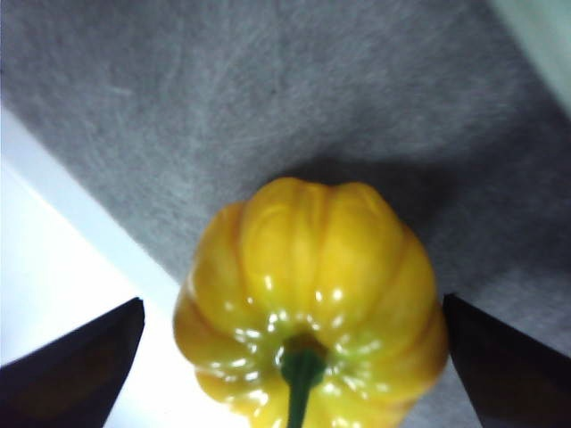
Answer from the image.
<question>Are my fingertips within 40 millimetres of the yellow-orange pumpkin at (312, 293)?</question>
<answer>Yes</answer>
